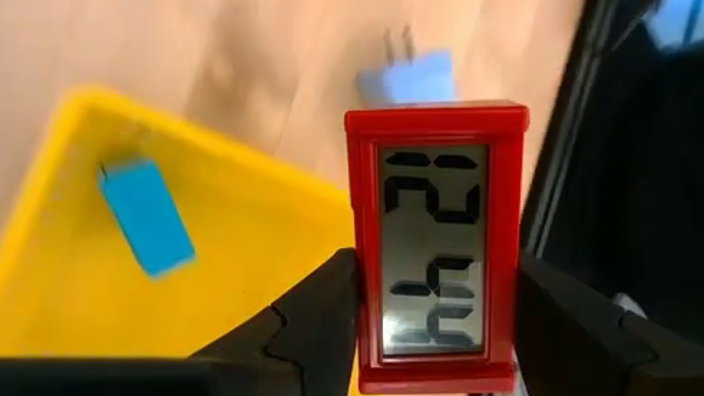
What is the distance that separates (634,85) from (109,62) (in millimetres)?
370

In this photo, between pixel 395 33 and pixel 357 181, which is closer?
pixel 357 181

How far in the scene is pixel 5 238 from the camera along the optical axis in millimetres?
187

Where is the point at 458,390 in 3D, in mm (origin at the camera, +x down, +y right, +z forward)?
(40, 22, 96)

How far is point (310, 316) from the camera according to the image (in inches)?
2.84

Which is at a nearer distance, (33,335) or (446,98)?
(33,335)

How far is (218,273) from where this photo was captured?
0.751 ft

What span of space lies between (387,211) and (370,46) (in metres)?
0.184

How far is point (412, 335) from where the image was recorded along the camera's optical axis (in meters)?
0.096

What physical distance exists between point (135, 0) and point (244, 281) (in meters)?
0.135

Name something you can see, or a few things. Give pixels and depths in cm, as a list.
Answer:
- yellow tray (23, 263): 19.1 cm
- digital display (435, 248): 9.1 cm

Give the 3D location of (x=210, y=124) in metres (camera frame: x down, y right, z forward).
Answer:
(-0.034, -0.065, 0.218)

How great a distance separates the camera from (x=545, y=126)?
0.336 meters

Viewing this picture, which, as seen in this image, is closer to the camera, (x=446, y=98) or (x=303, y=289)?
(x=303, y=289)

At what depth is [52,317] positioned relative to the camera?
7.80 inches

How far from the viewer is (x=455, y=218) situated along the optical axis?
0.089 m

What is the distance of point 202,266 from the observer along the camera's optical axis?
0.737ft

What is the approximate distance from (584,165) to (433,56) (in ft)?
0.604
